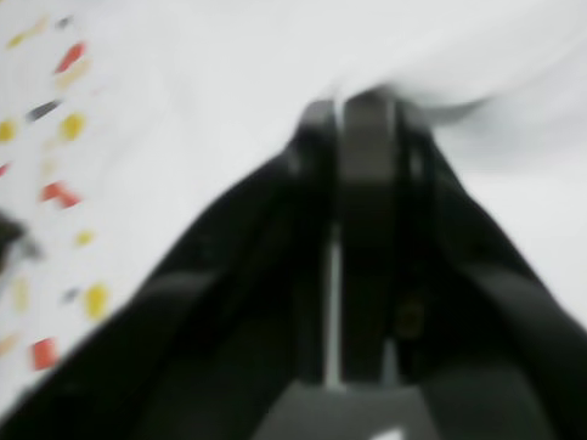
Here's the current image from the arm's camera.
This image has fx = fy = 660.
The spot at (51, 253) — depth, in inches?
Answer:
9.2 inches
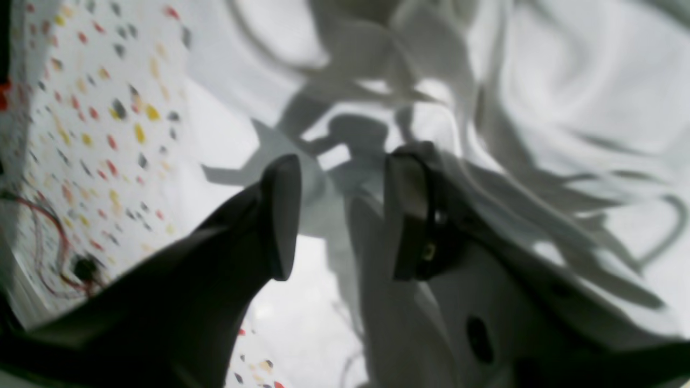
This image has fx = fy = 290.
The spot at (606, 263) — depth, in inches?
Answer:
4.4 inches
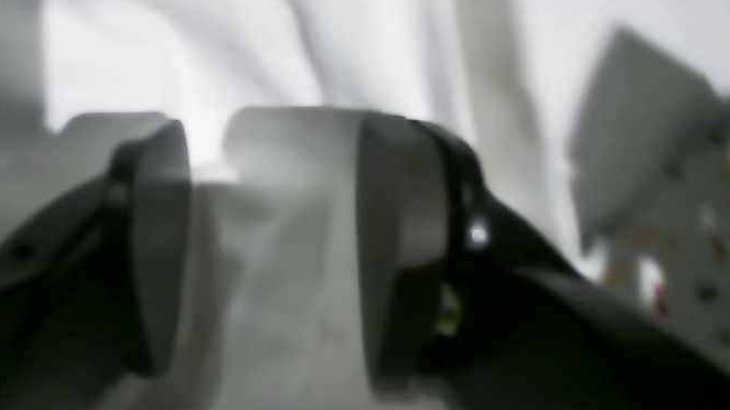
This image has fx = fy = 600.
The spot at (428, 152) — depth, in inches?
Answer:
3.6 inches
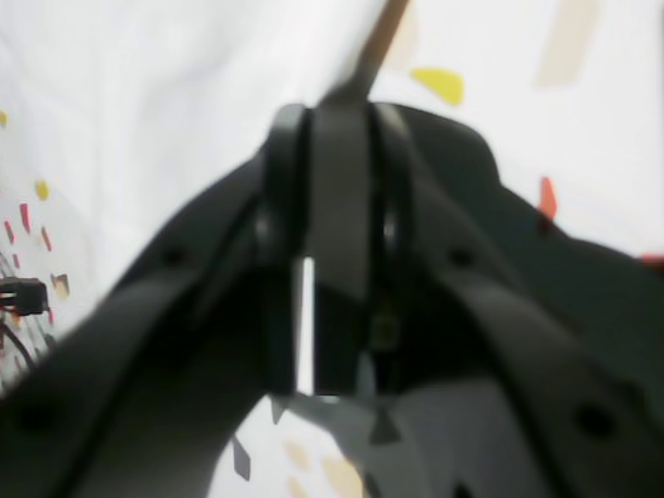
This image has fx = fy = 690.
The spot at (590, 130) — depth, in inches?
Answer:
4.3 inches
